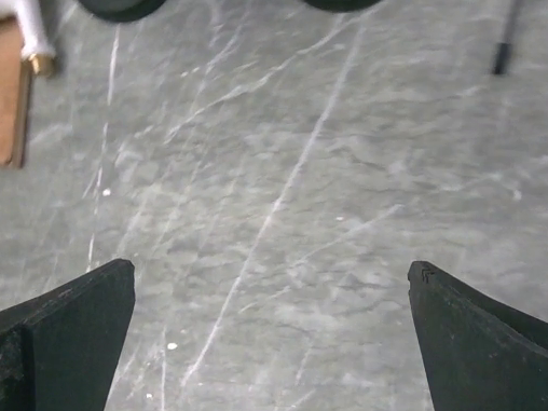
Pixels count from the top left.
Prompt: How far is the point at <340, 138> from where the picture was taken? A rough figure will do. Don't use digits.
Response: thirty-seven centimetres

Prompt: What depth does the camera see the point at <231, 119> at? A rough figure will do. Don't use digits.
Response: thirty-nine centimetres

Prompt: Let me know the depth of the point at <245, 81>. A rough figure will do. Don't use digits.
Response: thirty-nine centimetres

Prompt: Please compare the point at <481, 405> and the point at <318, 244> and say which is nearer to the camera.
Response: the point at <481, 405>

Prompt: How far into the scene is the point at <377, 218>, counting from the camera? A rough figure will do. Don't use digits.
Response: thirty-five centimetres

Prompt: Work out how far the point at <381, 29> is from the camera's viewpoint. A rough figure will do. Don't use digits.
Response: thirty-seven centimetres

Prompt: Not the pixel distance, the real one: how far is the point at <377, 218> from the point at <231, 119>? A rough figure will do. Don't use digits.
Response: fourteen centimetres

